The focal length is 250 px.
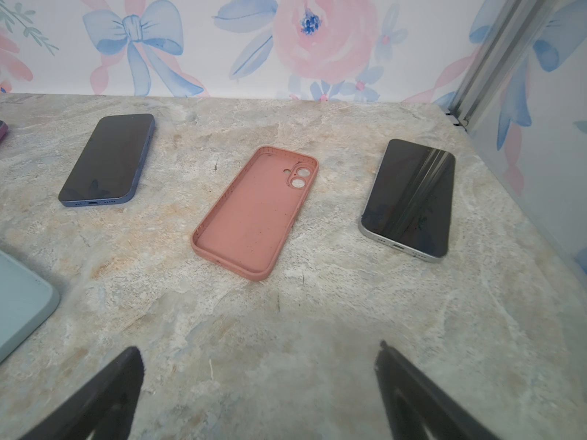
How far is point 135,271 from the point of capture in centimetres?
18.5

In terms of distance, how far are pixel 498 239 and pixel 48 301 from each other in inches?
14.50

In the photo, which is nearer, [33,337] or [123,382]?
[123,382]

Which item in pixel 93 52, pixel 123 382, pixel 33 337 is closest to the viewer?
pixel 123 382

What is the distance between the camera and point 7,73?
344 millimetres

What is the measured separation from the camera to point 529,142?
0.349m

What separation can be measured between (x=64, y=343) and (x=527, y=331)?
0.319 metres

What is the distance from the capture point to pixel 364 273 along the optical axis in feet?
0.683

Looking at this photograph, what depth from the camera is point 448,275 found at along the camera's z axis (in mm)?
217

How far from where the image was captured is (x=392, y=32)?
1.196ft

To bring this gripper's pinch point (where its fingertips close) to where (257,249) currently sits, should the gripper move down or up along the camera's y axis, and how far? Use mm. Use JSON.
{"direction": "up", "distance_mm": 27}

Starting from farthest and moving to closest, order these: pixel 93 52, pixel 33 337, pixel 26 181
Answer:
pixel 93 52
pixel 26 181
pixel 33 337

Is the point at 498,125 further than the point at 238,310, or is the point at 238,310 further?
the point at 498,125

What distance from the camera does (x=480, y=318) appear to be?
0.646 ft

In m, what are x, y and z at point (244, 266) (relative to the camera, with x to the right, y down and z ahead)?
(-0.041, 0.036, 0.198)

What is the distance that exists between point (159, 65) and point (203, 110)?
11.4cm

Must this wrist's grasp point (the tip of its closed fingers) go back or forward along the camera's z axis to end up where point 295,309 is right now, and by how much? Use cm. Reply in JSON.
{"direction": "forward", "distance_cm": 9.0}

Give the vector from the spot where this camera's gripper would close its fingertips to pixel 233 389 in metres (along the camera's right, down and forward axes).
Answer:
(-0.023, 0.047, 0.054)

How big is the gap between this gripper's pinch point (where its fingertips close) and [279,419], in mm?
76

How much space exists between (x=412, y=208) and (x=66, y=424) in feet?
0.851

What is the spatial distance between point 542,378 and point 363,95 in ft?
1.236

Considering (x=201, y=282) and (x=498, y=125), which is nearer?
(x=201, y=282)

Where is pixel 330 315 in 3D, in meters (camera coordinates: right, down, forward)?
(0.025, 0.065, 0.184)

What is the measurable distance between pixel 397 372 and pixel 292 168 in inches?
8.61

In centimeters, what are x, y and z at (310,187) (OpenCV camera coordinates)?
(1.6, -3.2, 26.5)

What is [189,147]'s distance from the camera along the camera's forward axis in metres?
0.289

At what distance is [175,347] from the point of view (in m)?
0.156
